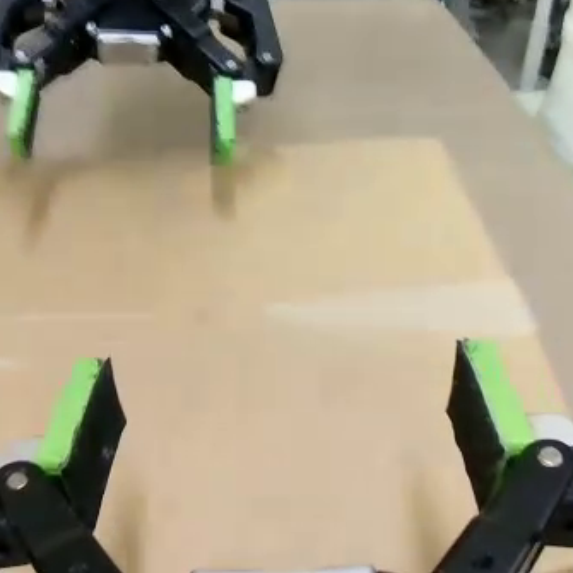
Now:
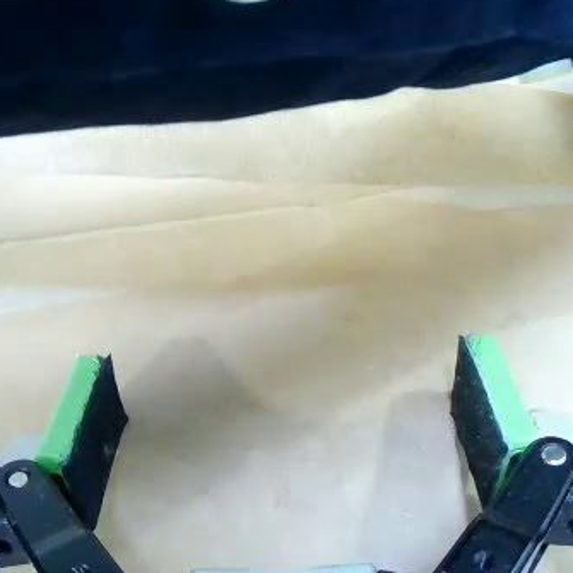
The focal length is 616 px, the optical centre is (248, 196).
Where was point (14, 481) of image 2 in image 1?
on the gripper
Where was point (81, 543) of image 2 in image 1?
on the gripper
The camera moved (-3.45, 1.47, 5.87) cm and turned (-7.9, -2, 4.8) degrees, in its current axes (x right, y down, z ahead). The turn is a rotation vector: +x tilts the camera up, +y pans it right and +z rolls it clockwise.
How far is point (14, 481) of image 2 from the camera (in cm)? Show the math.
In image 1: it moves with the camera, so can't triangulate
Depth ≈ 9.0 cm
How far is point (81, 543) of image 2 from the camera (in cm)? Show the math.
In image 1: it moves with the camera, so can't triangulate
Depth ≈ 7.8 cm
